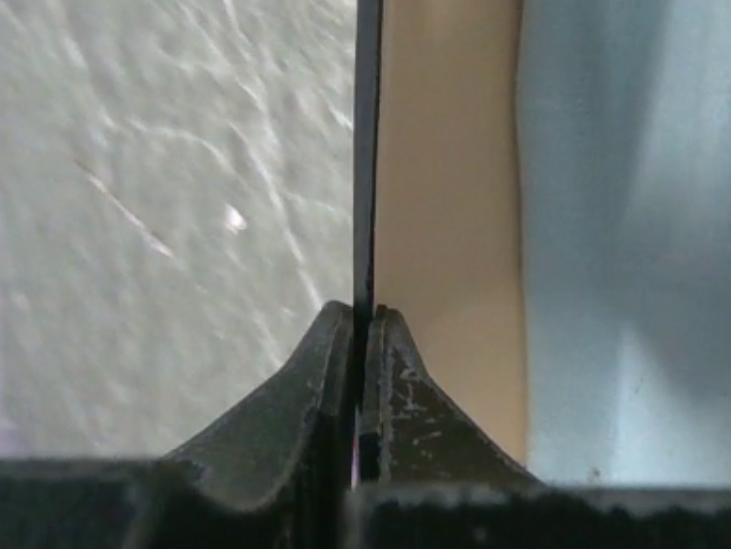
**Question:** What is the depth value of the case at pixel <463, 89>? Round it.
**Answer:** 14 cm

**Question:** Is the surface at <615, 378> less than 6 cm away from where the picture was taken? Yes or no?
**Answer:** no

**Question:** Tell me whether the surface at <528, 250> is closer to the camera than the surface at <21, 87>. Yes or no?
**Answer:** yes

**Question:** Judging from the image, how far is the light blue cloth at pixel <669, 145> from the case at pixel <463, 89>? Round it.
**Answer:** 4 cm

**Question:** how far is it the surface at <19, 14> to the surface at <679, 181>
Round it.
**Answer:** 45 cm

**Question:** What's the camera's distance to the light blue cloth at pixel <669, 145>? Round it.
**Answer:** 13 cm

**Question:** Is the surface at <19, 14> more than 20 cm from where the picture was taken? Yes or no?
**Answer:** yes

**Question:** Less than 30 cm between the lens and the surface at <679, 181>? Yes or no?
**Answer:** yes

